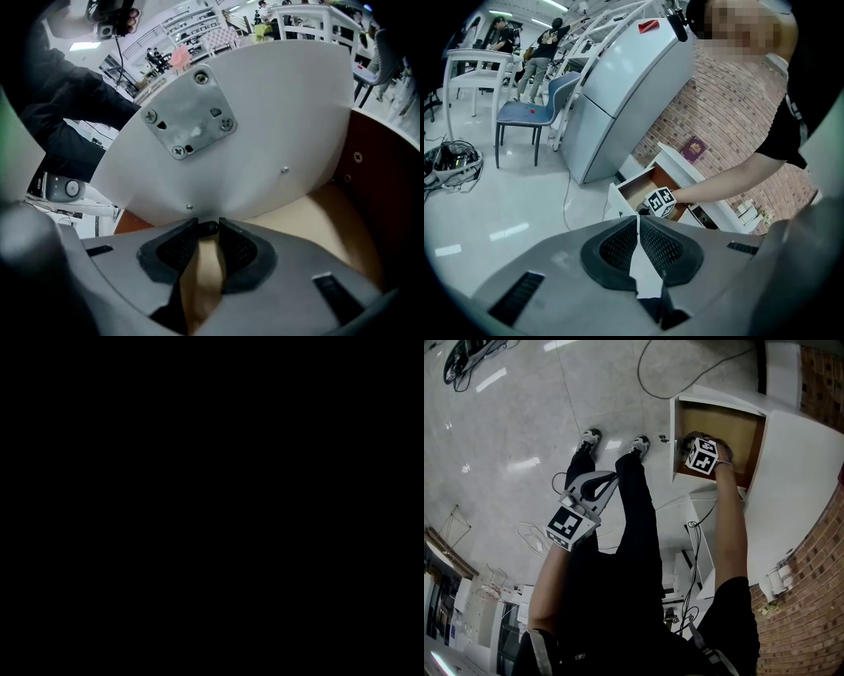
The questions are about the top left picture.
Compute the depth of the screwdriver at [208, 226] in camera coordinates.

0.105 m

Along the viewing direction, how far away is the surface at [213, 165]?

0.066 m

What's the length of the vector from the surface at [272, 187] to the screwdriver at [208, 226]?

0.080 m

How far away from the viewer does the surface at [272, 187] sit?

0.079 m

